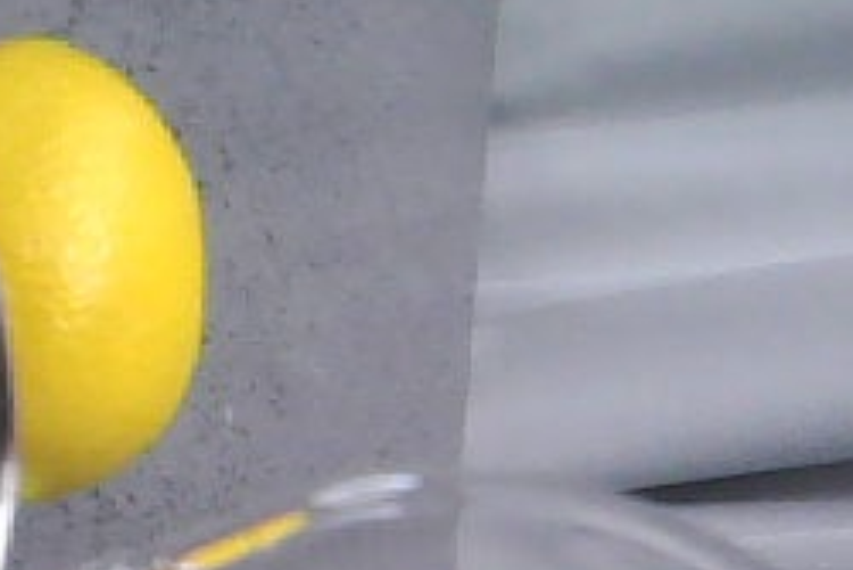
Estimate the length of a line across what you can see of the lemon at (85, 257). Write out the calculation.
True span ≈ 7.6 cm
Opposite edges: (21, 39), (142, 448)
Span in pixels = √((142 − 21)² + (448 − 39)²) = 427 px
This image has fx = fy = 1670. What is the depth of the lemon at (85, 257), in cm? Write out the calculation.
Distance from the camera = focal length × true span ÷ span in pixels = 1670 × 7.6 ÷ 427 = 29.7 cm
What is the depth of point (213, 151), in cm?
49.7
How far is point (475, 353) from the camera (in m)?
0.705
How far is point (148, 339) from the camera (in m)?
0.292
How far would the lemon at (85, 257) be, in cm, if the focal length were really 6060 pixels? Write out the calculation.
Distance from the camera = focal length × true span ÷ span in pixels = 6060 × 7.6 ÷ 427 = 107.9 cm
